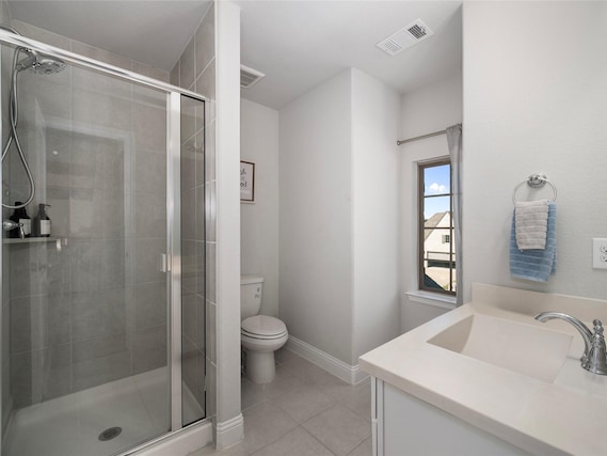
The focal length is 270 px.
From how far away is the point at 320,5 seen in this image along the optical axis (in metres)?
1.60

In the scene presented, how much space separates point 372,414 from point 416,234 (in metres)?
2.03

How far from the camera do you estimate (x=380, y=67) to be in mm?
2224

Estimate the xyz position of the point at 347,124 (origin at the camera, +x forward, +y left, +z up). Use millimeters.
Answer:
(2233, -364, 854)

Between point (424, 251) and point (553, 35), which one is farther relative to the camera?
point (424, 251)

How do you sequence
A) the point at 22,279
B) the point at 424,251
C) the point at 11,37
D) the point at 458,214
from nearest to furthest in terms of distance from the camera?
the point at 11,37 < the point at 22,279 < the point at 458,214 < the point at 424,251

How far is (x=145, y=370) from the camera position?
1.69m

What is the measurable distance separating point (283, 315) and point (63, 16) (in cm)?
284

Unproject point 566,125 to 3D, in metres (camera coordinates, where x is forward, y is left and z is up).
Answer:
(1.16, -1.15, 0.45)

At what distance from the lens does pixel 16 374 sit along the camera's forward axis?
1423 millimetres

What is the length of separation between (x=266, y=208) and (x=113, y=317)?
163cm

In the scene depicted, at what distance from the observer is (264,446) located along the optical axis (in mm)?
1533

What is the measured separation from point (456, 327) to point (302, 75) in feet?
7.26

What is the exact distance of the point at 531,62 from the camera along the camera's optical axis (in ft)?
4.10

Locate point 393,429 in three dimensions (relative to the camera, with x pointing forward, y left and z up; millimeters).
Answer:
(785, -262, -586)

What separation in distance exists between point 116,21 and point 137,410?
7.90ft

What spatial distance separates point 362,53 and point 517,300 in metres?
1.92

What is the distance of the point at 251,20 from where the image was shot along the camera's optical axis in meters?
1.73

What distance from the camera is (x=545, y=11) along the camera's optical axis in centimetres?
121

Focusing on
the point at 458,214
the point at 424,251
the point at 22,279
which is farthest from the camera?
the point at 424,251

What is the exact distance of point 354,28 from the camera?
5.87 feet

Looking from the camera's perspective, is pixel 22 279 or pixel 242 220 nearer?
pixel 22 279
